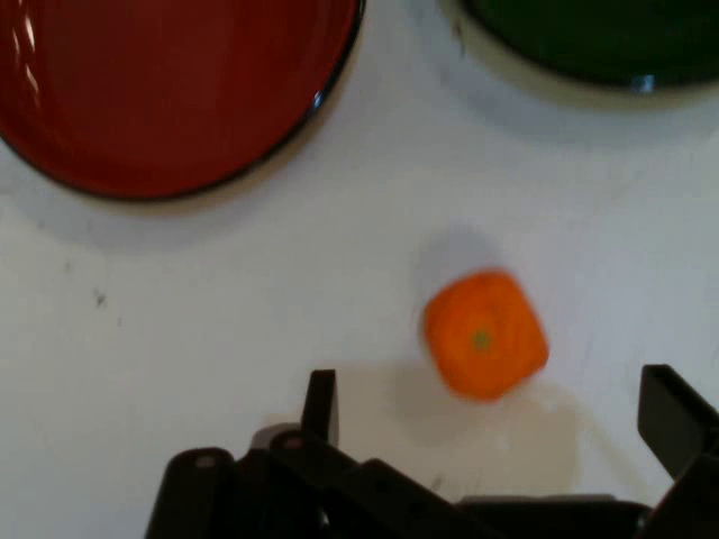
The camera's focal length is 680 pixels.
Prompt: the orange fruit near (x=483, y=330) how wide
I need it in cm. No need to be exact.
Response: 5cm

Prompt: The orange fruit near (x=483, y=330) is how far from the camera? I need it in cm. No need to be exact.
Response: 32cm

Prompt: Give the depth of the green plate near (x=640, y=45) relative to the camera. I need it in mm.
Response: 362mm

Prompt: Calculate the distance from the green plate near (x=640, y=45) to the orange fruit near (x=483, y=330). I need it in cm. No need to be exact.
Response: 18cm

